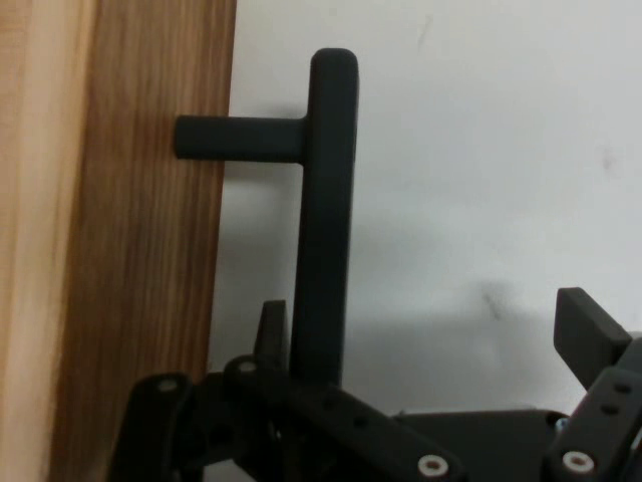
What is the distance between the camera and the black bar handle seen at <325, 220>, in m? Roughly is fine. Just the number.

0.17

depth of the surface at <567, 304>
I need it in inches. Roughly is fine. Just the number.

7

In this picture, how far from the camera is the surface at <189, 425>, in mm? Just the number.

125

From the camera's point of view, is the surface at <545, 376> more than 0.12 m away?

Yep.

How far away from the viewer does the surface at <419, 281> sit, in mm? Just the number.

233

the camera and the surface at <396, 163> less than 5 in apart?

Nope.

